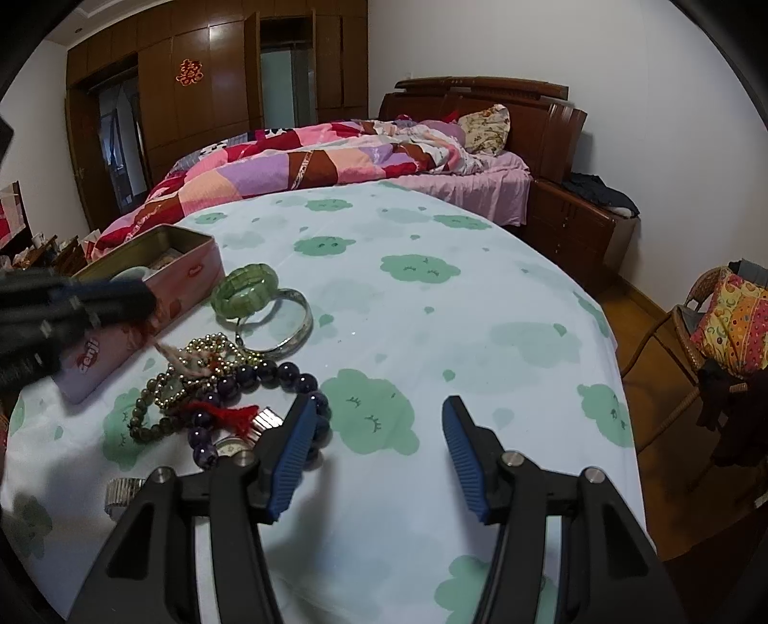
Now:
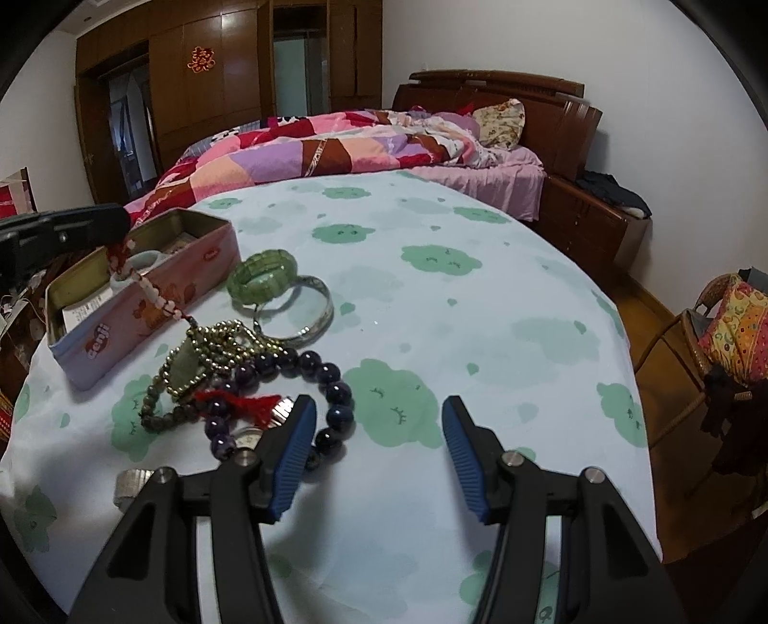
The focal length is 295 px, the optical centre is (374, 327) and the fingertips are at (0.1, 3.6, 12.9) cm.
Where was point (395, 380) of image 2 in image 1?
[372, 389]
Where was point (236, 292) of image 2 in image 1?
[219, 307]
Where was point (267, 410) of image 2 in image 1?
[246, 420]
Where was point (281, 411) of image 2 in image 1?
[261, 421]
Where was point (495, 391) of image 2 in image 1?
[473, 397]
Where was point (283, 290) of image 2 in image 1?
[265, 303]
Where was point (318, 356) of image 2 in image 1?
[296, 367]
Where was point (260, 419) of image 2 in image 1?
[240, 429]
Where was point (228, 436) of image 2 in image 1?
[210, 445]
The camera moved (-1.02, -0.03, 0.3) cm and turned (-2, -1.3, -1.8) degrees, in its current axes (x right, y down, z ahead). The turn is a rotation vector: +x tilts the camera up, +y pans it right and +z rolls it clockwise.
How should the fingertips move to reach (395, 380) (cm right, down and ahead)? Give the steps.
Match in image 1: (372, 389)
Lens distortion: small
Without the rotation = (372, 389) rotated by (2, 1.3, 1.8) degrees = (377, 378)
Shift in x = 377 - 395 = -18 px
Pixels from centre = 377 - 374 = 3 px
Depth = (focal length * move right - pixels from centre * move ahead) / shift = (295 * (-1.02) - 3 * 0.3) / (-18) = (-300.9 - 0.9) / (-18) = -301.8 / (-18) = 16.8 cm
Right of the camera = (x - centre x) * depth / focal length = (395 - 374) * 16.8 / 295 = 1.2 cm
Down from the camera = (y - centre y) * depth / focal length = (380 - 327) * 16.8 / 295 = 3.0 cm
From the fingertips = (right, down, depth) - fingertips = (1.2, 3.0, 16.8) - (0.1, 3.6, 12.9) = (1.1, -0.6, 3.9) cm
Between the fingers? no
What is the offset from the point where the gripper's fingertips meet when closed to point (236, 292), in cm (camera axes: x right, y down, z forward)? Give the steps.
Match in image 1: (219, 307)
Lens distortion: too large to triangulate
Depth by eye ≈ 20.0 cm
Right of the camera ≈ -10.2 cm
Down from the camera ≈ -2.6 cm
From the fingertips = (right, down, depth) - fingertips = (-10.2, -2.6, 20.0) - (0.1, 3.6, 12.9) = (-10.3, -6.2, 7.1) cm
Between the fingers? no
